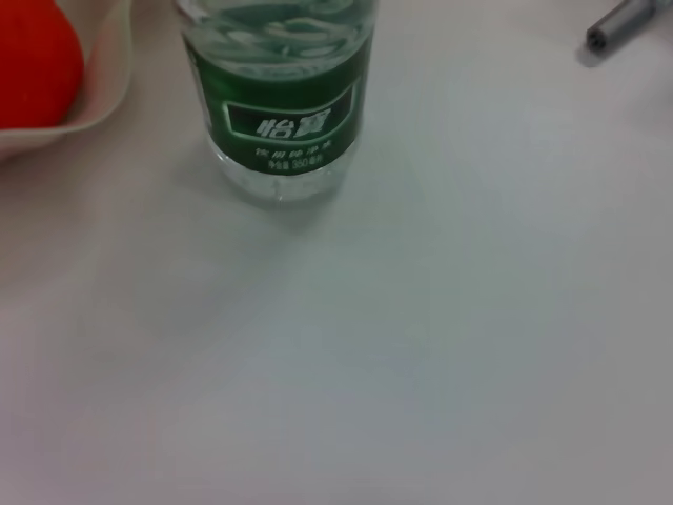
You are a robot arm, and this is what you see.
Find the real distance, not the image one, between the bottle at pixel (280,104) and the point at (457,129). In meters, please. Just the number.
0.105

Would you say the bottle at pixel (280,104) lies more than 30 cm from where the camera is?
no

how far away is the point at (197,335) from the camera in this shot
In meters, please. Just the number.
0.233

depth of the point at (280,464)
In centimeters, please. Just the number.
21.7

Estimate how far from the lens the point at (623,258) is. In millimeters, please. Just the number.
248

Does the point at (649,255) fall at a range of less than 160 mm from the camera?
no

